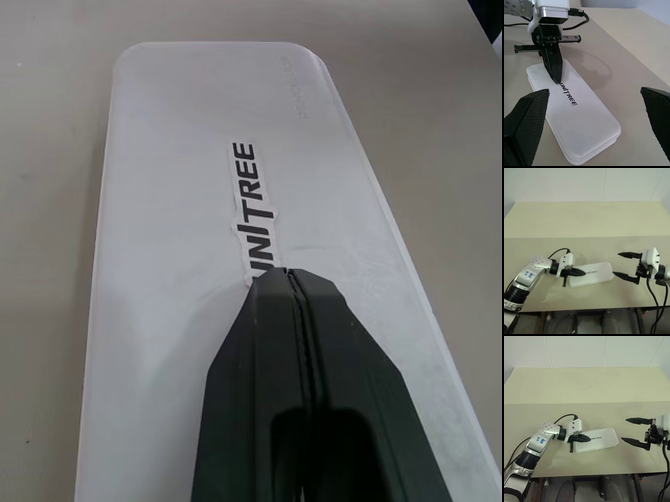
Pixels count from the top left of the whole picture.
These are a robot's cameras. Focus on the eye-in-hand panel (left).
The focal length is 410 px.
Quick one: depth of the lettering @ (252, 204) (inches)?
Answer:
The camera is 4.7 inches from the lettering @ (252, 204).
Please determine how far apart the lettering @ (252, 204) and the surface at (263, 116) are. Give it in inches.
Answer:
About 1.6 inches.
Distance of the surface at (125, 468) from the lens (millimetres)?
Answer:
78 millimetres.
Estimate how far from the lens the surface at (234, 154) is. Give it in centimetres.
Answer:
Its depth is about 13.1 centimetres.
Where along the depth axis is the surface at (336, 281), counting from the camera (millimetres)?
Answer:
Roughly 105 millimetres from the viewpoint.
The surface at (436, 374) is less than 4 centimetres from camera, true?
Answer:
No.
